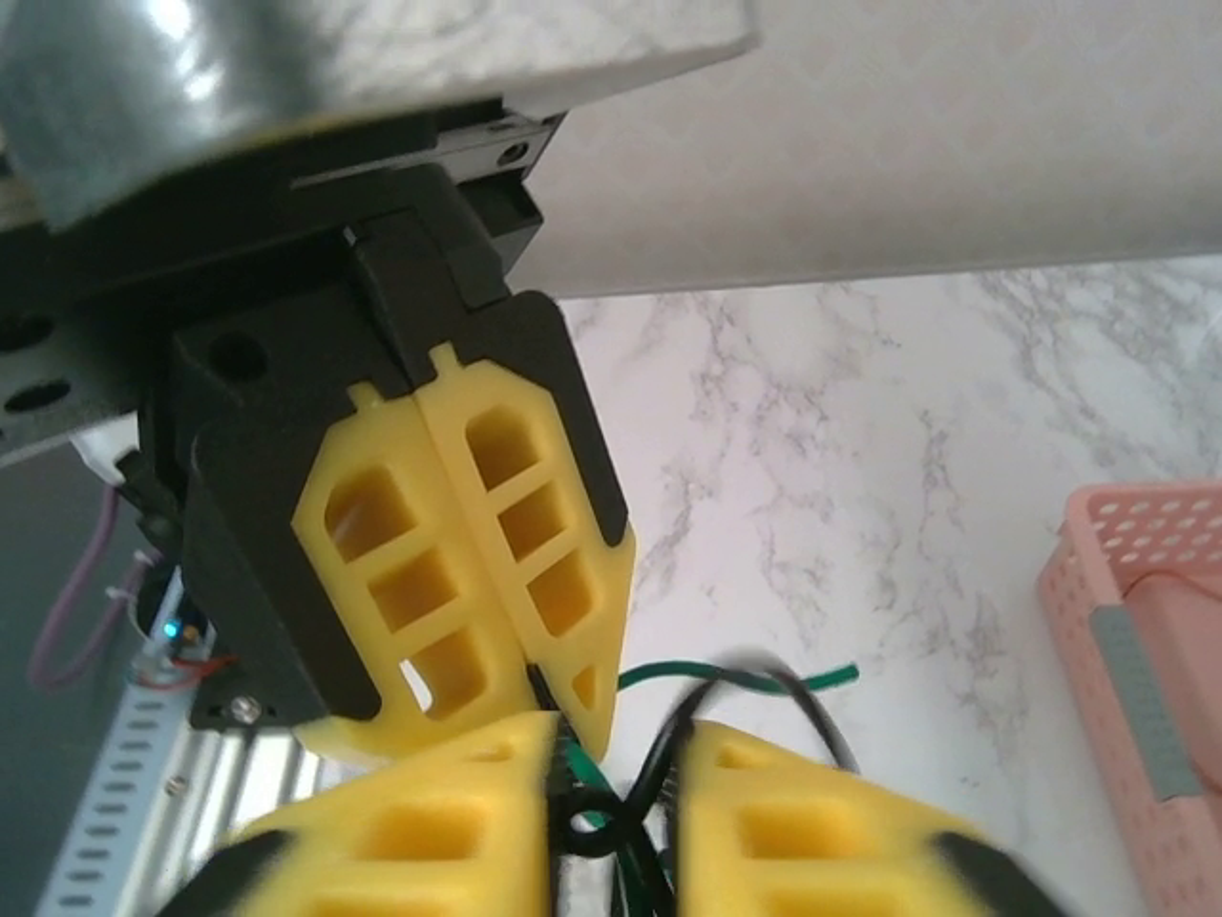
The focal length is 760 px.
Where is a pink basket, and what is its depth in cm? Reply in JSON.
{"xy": [1121, 533], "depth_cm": 39.0}
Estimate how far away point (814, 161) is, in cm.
58.7
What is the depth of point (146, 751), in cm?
41.9
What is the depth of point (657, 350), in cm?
57.4
